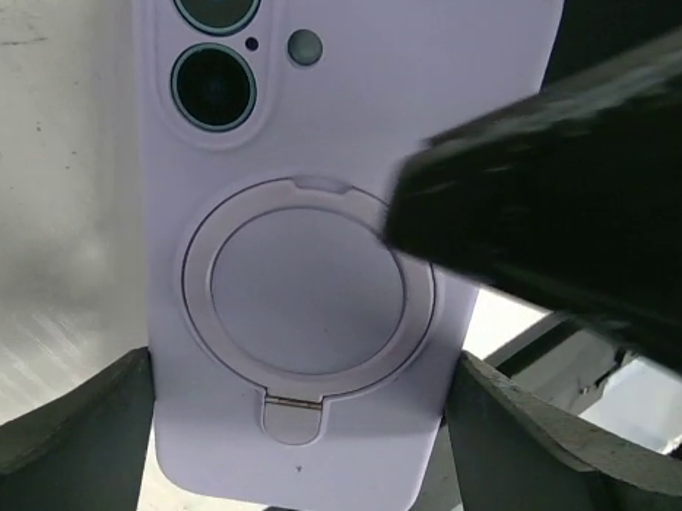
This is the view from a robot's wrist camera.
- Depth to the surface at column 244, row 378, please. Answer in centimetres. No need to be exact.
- 13 centimetres
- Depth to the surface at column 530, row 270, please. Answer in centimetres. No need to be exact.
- 7 centimetres
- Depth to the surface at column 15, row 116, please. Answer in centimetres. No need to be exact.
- 11 centimetres
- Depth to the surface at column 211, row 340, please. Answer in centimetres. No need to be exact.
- 13 centimetres
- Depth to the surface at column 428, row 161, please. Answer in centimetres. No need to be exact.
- 7 centimetres
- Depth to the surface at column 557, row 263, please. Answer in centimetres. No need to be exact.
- 7 centimetres
